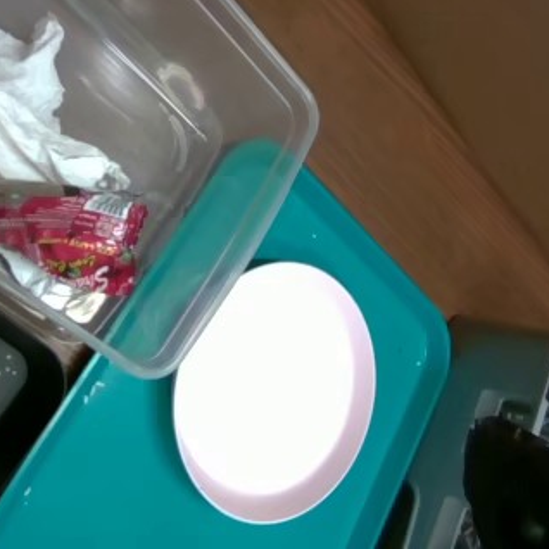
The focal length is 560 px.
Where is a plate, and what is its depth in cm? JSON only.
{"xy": [273, 399], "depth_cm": 42.4}
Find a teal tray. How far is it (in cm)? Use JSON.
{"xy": [100, 491], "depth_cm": 35.3}
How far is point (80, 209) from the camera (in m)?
0.303
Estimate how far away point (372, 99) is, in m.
0.500
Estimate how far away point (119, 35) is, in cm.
36.2
